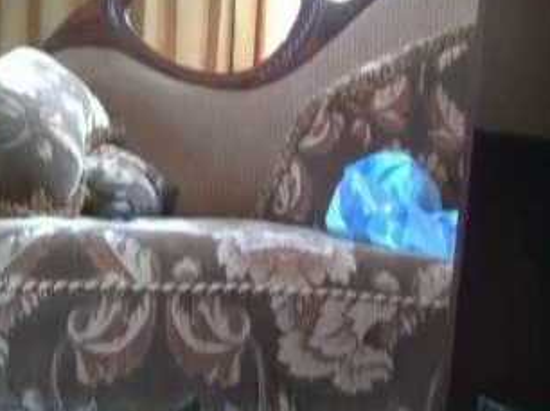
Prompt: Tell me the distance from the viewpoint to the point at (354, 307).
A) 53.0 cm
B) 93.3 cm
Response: B

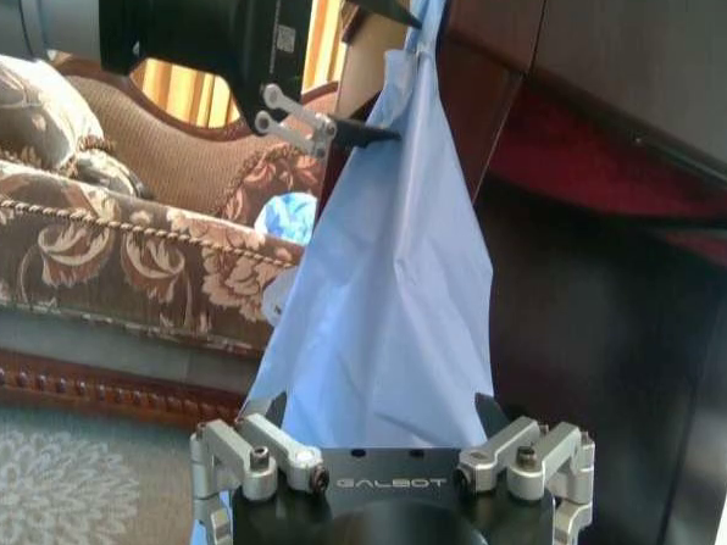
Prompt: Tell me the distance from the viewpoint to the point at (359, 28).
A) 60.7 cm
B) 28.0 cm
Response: A

